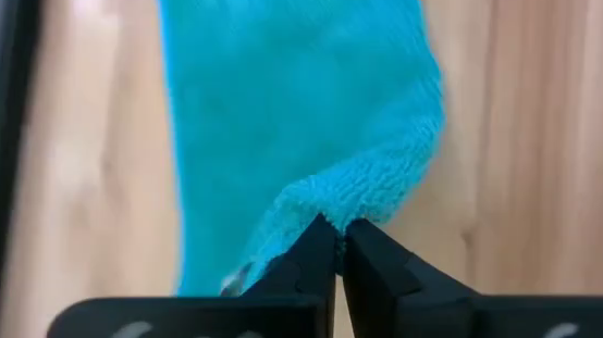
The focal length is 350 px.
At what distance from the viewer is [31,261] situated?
0.265 m

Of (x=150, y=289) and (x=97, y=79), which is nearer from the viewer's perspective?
(x=150, y=289)

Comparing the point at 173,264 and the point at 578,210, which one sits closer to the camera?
the point at 578,210

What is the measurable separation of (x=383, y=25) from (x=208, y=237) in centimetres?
14.2

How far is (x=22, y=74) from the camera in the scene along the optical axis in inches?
10.81

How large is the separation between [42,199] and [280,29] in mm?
222

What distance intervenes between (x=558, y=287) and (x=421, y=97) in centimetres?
9.2

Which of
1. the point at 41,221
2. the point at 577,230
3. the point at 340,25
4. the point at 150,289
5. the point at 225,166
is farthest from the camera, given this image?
the point at 41,221

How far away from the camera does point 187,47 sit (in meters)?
0.208

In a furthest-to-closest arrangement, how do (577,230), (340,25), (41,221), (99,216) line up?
(41,221) > (99,216) > (340,25) > (577,230)

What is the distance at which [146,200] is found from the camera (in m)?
0.221

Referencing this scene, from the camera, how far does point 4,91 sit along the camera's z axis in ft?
0.885

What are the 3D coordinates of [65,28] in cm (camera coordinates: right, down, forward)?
(-18.1, -10.8, 26.8)

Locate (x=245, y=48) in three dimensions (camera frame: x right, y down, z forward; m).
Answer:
(-0.031, -0.066, 0.193)

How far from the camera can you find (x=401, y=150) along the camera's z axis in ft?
0.492

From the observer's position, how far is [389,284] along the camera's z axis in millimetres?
62

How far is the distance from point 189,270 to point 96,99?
14.3 centimetres

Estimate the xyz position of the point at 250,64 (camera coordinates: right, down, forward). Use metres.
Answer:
(-0.027, -0.057, 0.191)

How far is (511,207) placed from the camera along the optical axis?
0.141 meters

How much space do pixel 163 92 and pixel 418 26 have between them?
15.5 cm

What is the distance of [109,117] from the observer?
0.241 meters

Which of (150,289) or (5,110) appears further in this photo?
(5,110)

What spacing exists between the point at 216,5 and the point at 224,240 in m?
0.133
